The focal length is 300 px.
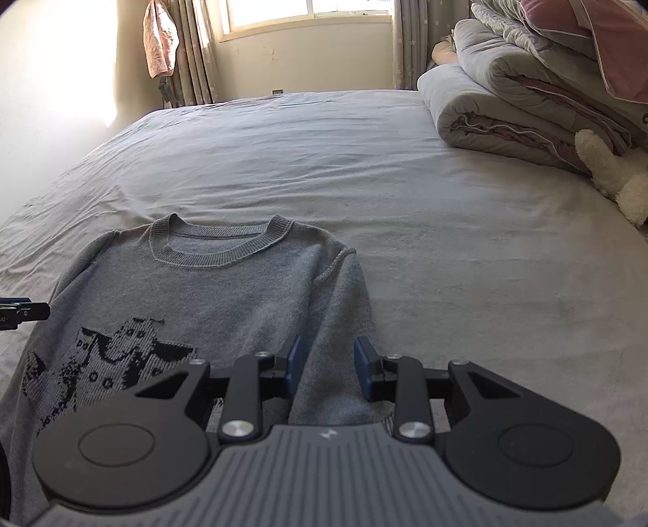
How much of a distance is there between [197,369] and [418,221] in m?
0.320

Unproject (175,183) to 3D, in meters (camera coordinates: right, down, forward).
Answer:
(-0.296, -0.170, 0.524)

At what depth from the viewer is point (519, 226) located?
33.0 centimetres

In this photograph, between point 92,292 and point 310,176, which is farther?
point 310,176

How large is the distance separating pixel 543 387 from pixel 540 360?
0.086ft

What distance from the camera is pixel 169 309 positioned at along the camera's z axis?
26.7 centimetres

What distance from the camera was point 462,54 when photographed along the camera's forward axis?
2.076 feet

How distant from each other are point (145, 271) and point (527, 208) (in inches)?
20.35

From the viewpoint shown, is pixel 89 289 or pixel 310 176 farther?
pixel 310 176

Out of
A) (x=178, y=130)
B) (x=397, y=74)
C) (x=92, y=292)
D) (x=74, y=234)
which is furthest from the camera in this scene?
(x=397, y=74)

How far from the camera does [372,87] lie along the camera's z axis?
199.7 centimetres

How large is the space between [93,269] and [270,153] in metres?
0.404

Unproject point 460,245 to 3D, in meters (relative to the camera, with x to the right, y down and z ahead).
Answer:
(0.149, -0.028, 0.313)

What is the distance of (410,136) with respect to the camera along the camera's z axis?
2.011ft

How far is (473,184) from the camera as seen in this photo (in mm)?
419

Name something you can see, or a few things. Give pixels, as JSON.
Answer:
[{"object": "white plush toy", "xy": [607, 170]}]

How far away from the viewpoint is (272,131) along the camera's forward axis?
27.90 inches

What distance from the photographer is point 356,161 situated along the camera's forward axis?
1.658 ft
